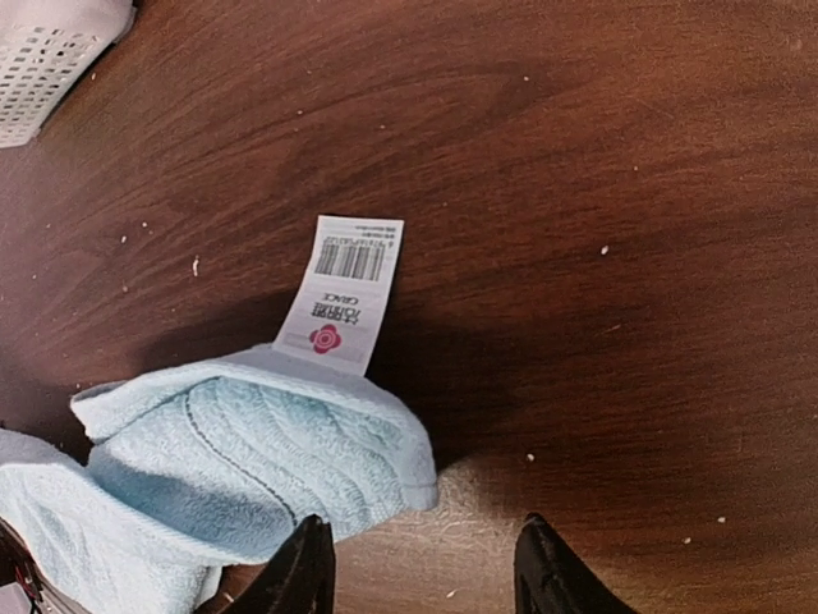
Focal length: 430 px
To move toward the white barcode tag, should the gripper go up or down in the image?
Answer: up
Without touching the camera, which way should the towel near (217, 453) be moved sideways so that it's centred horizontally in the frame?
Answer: right
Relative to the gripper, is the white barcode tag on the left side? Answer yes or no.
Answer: yes
